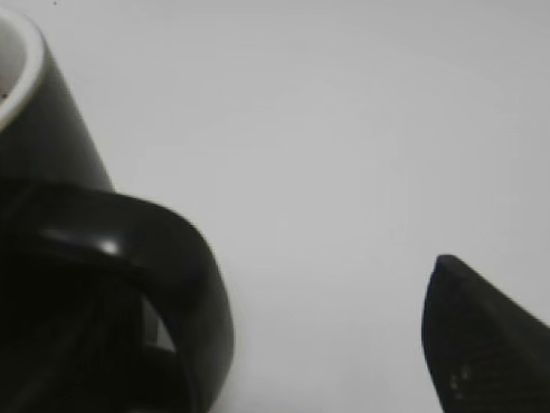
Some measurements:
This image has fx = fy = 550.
Prompt: how far is the black mug off the gripper centerline, left or right? A rough figure will do. Spell it out.
Response: Thirty-nine millimetres to the left

Prompt: Looking at the wrist camera feed, what's the up/down separation between the black mug and the gripper's pointing line? A rough figure will do. Spell it out.
Response: Twenty-six millimetres up

